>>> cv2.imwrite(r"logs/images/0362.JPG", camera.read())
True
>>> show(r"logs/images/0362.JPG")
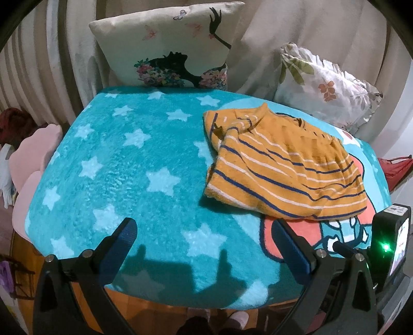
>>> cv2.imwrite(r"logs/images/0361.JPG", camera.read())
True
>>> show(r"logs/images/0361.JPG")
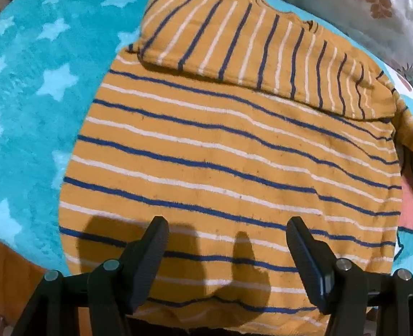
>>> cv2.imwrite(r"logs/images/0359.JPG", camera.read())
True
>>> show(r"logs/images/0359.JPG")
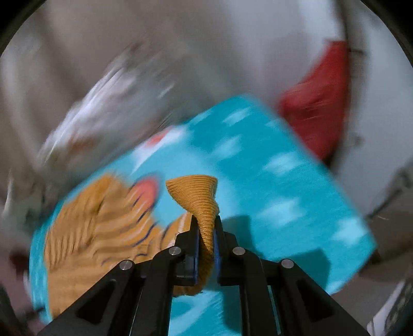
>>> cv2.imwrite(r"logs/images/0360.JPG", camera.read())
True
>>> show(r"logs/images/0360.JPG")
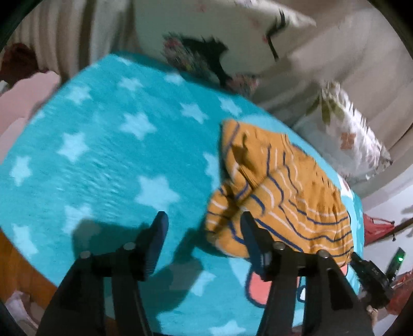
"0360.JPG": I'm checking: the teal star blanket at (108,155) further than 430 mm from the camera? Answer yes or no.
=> no
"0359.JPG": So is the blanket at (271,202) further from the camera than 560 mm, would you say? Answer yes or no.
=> no
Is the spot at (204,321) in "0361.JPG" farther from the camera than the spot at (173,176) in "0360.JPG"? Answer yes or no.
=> no
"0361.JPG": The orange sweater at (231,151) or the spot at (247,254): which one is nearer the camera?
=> the spot at (247,254)
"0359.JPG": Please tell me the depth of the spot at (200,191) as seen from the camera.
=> about 117 mm
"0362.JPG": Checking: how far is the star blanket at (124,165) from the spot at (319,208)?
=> about 351 mm
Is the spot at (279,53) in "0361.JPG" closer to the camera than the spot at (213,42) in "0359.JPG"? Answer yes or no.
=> yes
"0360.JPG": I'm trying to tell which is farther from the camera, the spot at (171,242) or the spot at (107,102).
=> the spot at (107,102)
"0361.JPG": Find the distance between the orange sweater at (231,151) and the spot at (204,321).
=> about 154 mm
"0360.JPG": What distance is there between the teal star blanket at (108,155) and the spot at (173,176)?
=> about 101 mm
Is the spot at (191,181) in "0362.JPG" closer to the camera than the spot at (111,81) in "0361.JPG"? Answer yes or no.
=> no
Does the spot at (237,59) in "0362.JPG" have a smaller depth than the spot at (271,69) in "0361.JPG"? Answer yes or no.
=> no
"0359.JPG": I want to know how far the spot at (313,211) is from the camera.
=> about 195 mm
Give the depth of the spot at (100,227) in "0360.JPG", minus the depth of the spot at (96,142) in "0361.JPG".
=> -30 mm
